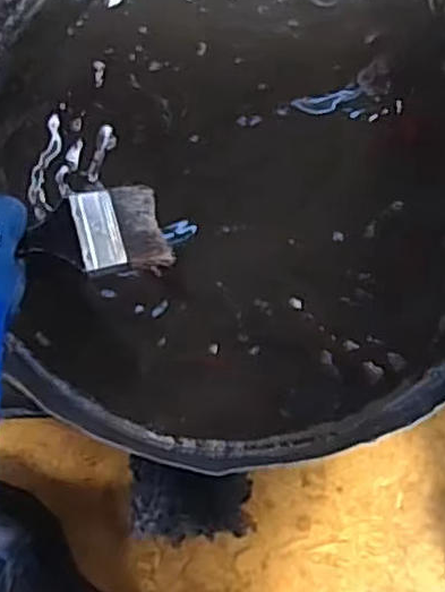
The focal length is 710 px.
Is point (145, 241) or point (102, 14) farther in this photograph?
point (102, 14)

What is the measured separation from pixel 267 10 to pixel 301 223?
23.0 centimetres

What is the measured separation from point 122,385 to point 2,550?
29.9cm

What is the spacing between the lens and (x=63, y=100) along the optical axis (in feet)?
2.255

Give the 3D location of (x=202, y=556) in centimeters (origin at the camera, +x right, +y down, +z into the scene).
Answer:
(-2.0, 29.1, 87.1)

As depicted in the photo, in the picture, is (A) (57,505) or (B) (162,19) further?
(A) (57,505)

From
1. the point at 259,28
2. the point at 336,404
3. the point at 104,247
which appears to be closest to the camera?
the point at 104,247

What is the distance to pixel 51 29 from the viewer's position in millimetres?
698

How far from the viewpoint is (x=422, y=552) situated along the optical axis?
0.856m

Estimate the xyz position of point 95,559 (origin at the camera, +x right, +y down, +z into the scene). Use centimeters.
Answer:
(-14.1, 29.5, 88.3)

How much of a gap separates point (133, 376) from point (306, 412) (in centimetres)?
15.1

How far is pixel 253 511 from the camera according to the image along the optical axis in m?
0.870

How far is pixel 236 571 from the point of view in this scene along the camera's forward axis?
0.867 metres

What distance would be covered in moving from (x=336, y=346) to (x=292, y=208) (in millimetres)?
133

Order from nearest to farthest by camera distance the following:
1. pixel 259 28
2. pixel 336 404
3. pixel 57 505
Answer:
pixel 336 404 < pixel 259 28 < pixel 57 505

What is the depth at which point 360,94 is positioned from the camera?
0.667m

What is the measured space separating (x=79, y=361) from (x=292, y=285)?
195mm

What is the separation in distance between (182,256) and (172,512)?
32.5cm

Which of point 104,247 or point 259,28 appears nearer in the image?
point 104,247

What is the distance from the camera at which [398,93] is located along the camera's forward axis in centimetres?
66.3

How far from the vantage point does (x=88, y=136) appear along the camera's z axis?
0.683 m

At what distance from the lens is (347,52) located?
682 millimetres

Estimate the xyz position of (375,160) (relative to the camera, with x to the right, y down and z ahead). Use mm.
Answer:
(146, -130, 655)
